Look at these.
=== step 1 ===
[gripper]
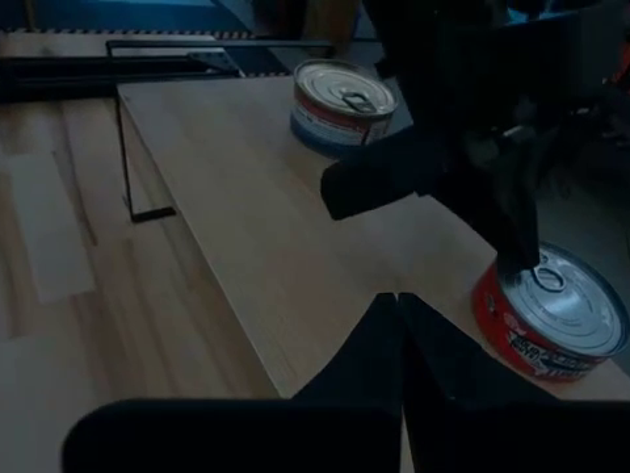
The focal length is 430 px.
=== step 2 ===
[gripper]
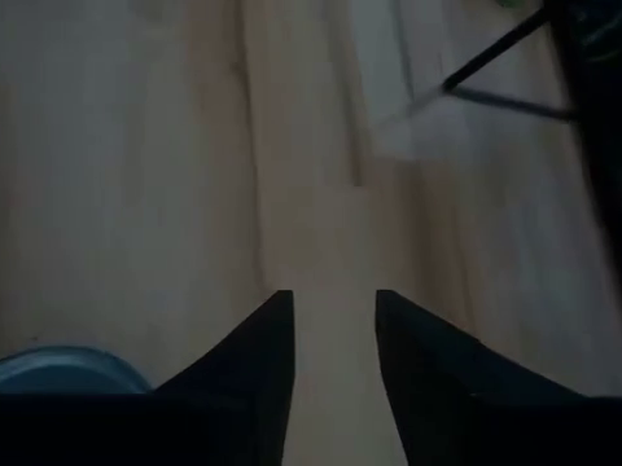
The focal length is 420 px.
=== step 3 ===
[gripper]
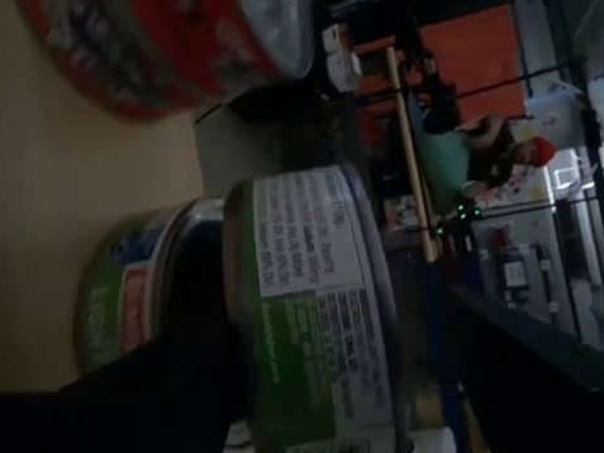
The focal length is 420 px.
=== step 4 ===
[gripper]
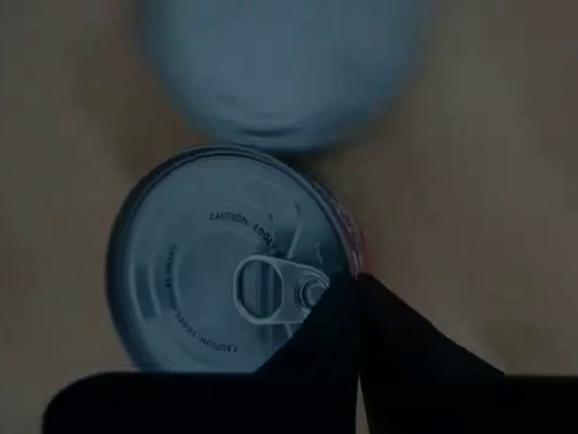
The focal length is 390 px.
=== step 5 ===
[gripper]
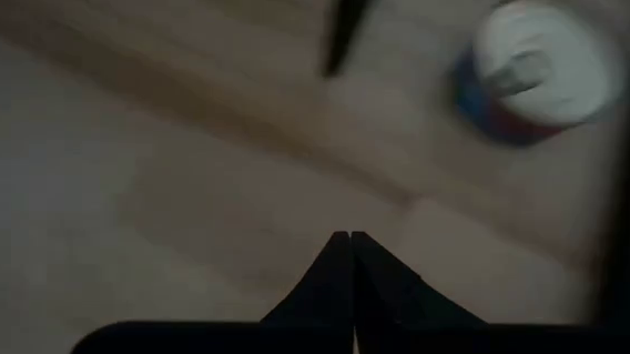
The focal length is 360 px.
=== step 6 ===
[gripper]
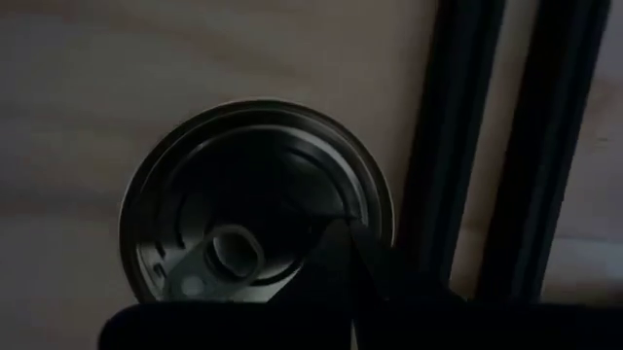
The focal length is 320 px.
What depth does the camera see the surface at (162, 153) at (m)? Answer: 0.130 m
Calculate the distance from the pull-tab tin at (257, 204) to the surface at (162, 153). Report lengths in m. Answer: 0.045 m
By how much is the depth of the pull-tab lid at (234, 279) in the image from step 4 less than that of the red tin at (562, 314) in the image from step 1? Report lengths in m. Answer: 0.104 m
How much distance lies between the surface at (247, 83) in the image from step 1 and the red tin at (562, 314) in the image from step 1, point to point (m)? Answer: 0.319 m
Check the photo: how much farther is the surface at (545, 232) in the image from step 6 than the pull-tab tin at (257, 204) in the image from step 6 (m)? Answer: 0.025 m
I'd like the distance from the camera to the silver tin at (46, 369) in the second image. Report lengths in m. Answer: 0.152 m
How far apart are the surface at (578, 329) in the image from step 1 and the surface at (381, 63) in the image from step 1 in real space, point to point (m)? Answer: 0.184 m
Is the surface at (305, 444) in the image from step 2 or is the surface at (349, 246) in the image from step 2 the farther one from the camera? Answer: the surface at (349, 246) in the image from step 2
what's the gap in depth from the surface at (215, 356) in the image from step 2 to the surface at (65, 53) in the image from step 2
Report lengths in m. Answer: 0.148 m
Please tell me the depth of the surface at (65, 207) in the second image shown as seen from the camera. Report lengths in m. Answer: 0.197 m
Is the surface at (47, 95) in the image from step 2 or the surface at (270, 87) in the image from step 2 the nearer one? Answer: the surface at (47, 95) in the image from step 2
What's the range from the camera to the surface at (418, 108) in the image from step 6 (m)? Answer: 0.154 m
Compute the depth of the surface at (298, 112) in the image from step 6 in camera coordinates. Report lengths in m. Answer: 0.140 m
